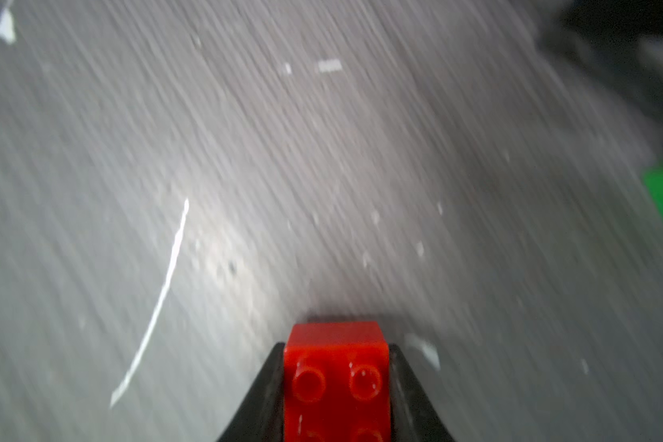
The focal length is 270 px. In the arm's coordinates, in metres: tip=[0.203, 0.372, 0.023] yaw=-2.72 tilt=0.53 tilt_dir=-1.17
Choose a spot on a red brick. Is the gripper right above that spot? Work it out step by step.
Red brick: at (335, 377)
Where the gripper would land: (349, 356)
Error right in the image ≈ -0.005 m
Error up in the image ≈ 0.004 m
Image right, in the arm's axes = (cos(yaw), sin(yaw)) = (cos(-2.72), sin(-2.72)) = (-0.912, -0.409)
Image up, in the arm's axes = (-sin(yaw), cos(yaw)) = (0.409, -0.912)
Move = error right × image right + error up × image up = -0.005 × (-0.912, -0.409) + 0.004 × (0.409, -0.912) = (0.006, -0.002) m
Target = tip + move = (0.203, 0.372) + (0.006, -0.002) = (0.209, 0.370) m
Distance to move = √(0.006² + (-0.002)²) = 0.006 m
Lined up (within 0.02 m)? 0.006 < 0.02, so yes
